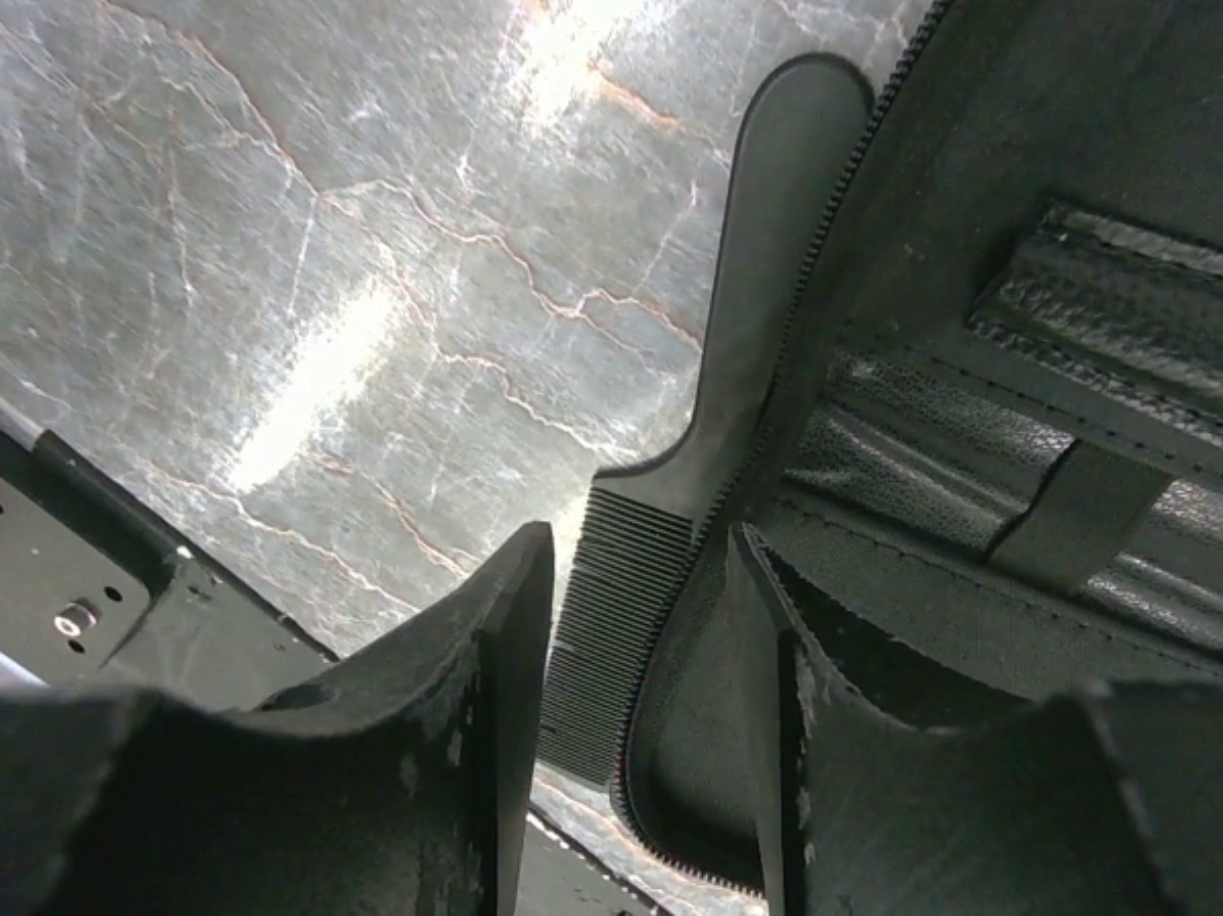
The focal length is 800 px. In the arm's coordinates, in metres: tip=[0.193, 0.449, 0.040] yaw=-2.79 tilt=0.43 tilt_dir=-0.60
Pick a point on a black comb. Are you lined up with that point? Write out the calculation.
Black comb: at (716, 446)
Where the gripper would land: (671, 468)
Offset right in the picture ≈ 0.010 m
Offset up in the picture ≈ 0.007 m
Picture right, in the arm's axes = (cos(yaw), sin(yaw)) = (cos(-2.79), sin(-2.79)) = (-0.939, -0.344)
Picture up, in the arm's axes = (-sin(yaw), cos(yaw)) = (0.344, -0.939)
Move = offset right × picture right + offset up × picture up = 0.010 × (-0.939, -0.344) + 0.007 × (0.344, -0.939) = (-0.007, -0.010) m
Goal = tip + move = (0.193, 0.449) + (-0.007, -0.010) = (0.186, 0.439) m
Distance to move = √((-0.007)² + (-0.010)²) = 0.012 m
Lined up (within 0.02 m)? 0.012 < 0.02, so yes
